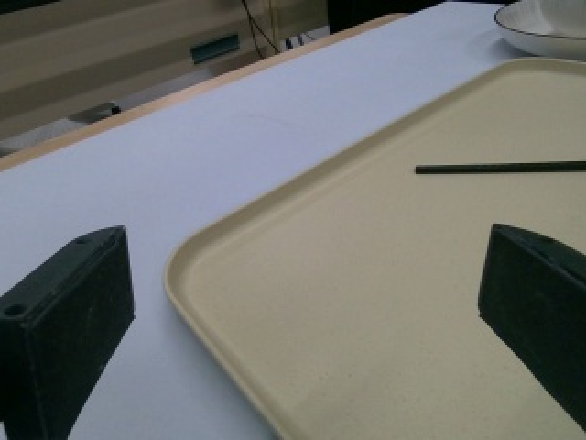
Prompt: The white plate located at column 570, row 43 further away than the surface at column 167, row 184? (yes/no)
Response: Yes.

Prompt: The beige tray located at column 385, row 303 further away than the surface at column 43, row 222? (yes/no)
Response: No.

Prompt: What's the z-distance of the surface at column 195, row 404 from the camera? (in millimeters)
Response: 154 mm.

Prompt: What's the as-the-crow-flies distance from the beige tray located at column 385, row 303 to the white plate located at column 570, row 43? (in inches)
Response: 12.3 in.

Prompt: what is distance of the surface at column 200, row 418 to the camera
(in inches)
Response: 5.9 in.

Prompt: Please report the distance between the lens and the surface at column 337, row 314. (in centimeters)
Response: 18.1 cm.

